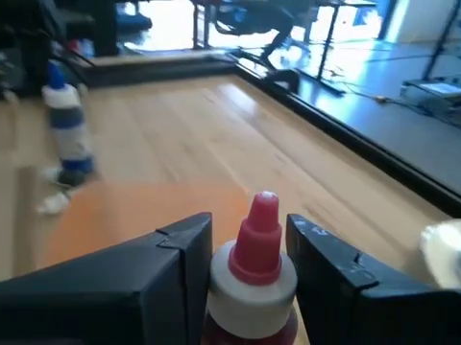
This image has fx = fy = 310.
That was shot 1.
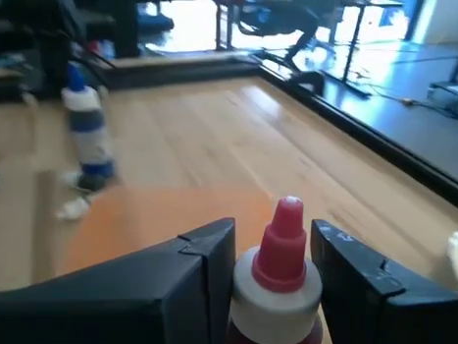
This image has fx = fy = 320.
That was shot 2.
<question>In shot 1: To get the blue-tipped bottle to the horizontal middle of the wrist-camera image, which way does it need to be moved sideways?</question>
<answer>right</answer>
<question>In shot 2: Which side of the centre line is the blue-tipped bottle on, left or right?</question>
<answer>left</answer>
